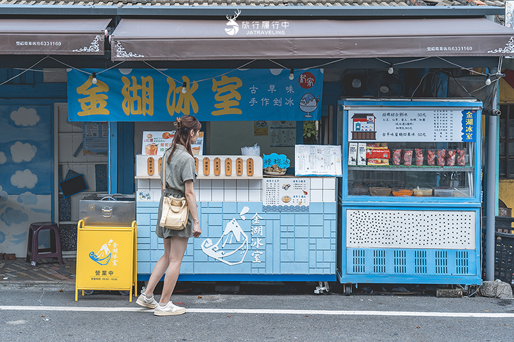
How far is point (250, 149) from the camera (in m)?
5.434
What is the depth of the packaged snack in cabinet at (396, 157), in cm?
555.1
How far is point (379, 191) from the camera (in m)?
5.535
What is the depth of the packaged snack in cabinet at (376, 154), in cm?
555.1
